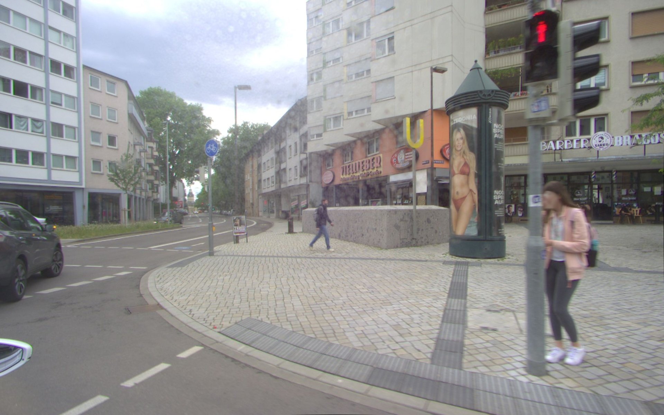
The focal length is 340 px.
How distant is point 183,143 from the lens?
77.0 metres

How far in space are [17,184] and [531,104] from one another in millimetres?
39176

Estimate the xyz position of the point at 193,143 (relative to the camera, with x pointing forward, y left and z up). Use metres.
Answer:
(73.72, 30.28, 14.79)

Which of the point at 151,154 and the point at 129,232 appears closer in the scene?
the point at 129,232

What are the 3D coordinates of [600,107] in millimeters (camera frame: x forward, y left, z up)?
(2995, -2369, 906)

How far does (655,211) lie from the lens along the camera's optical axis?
1945 cm

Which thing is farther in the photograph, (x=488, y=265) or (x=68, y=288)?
(x=488, y=265)

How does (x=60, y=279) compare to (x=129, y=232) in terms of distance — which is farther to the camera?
(x=129, y=232)

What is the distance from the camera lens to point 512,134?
23422mm

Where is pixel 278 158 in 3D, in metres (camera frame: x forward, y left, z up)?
(51.21, 8.20, 7.98)

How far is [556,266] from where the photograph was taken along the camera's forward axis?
132 inches

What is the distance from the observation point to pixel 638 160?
1798 centimetres

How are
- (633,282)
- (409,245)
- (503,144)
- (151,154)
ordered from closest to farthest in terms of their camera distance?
(633,282)
(503,144)
(409,245)
(151,154)

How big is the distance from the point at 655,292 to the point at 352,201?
32566 mm

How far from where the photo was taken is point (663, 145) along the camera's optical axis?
1928 centimetres

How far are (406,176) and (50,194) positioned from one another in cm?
3529

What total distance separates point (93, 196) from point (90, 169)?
7237mm

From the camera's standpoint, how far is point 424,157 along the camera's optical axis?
20.9m

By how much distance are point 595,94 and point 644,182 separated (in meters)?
28.0

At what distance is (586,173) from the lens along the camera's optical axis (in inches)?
812

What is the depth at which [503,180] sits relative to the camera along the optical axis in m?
9.42

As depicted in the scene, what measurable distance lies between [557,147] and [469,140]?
1407 centimetres

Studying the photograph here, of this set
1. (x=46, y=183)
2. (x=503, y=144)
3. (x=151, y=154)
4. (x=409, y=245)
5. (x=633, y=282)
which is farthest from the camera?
(x=151, y=154)
